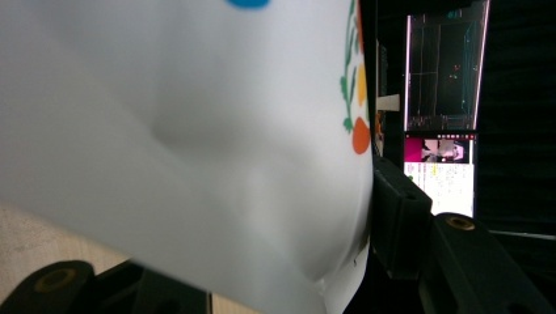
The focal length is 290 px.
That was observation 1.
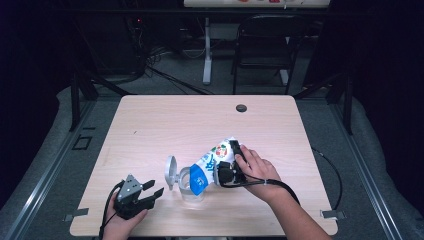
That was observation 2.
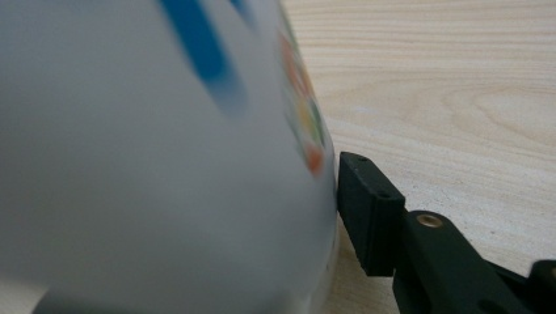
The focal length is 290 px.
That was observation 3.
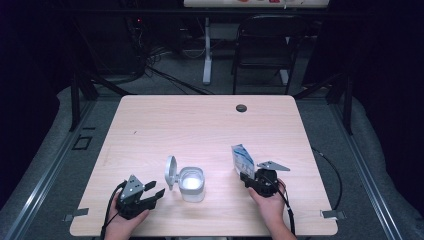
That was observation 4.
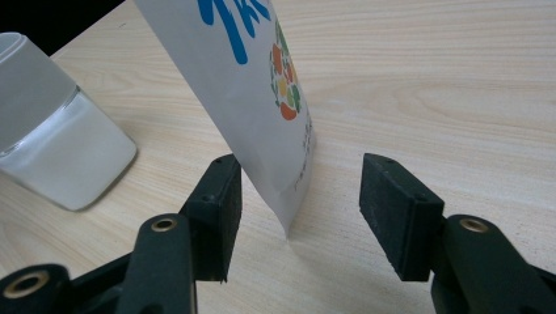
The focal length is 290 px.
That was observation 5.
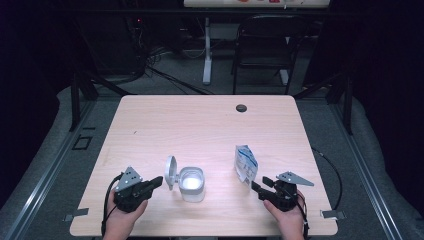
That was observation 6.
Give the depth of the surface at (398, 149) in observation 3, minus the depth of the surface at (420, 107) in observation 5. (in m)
-0.05 metres

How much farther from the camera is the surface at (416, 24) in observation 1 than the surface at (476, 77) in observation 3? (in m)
1.34 metres

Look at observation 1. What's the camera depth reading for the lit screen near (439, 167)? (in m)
1.56 metres

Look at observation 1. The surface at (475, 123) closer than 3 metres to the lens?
yes

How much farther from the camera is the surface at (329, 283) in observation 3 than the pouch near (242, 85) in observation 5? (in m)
0.03 metres

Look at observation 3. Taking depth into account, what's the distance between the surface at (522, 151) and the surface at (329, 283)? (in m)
0.10 metres

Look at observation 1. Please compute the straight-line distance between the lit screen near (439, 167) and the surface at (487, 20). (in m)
0.76 metres

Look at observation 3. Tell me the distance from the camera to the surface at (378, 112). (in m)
0.15 metres

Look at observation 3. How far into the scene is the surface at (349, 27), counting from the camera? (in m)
0.19 metres

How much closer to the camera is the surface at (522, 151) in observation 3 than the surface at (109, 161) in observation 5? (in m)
0.10 metres

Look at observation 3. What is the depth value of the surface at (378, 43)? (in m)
0.17 metres

